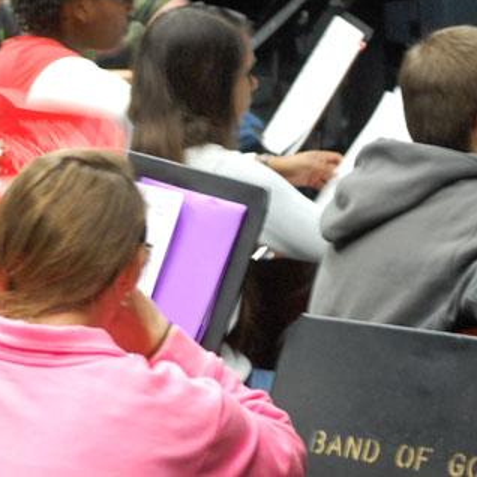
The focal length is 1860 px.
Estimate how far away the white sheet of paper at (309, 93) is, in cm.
472.3
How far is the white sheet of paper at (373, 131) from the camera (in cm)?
394.1
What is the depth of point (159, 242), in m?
2.959
